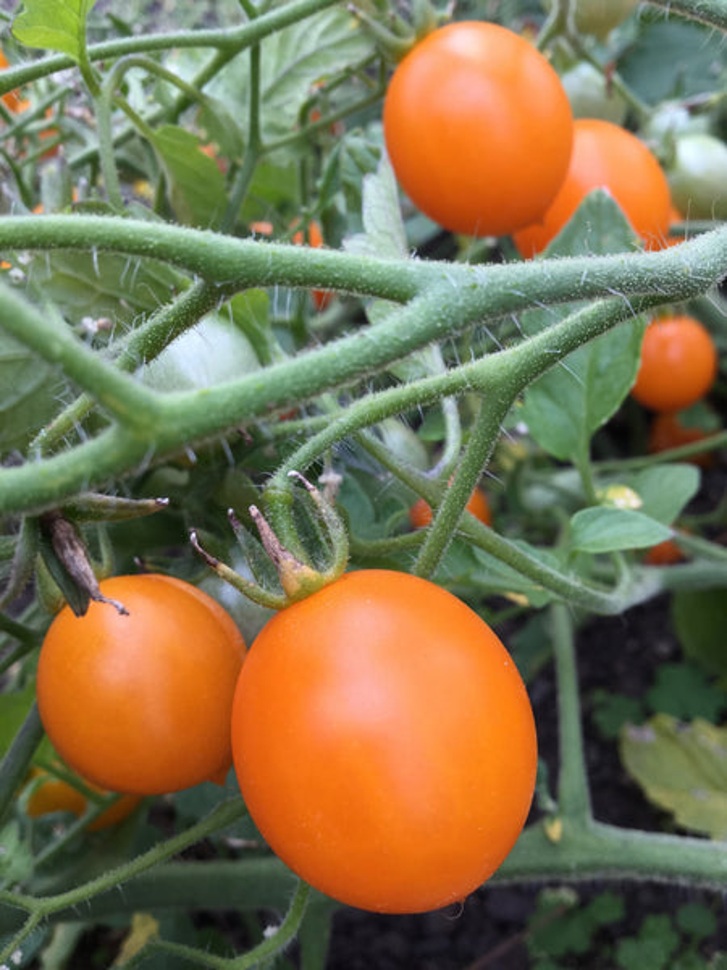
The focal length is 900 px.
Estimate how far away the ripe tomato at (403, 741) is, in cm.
7.8
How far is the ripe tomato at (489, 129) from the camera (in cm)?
13.1
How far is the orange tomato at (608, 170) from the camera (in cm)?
15.0
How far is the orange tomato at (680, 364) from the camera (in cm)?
21.1
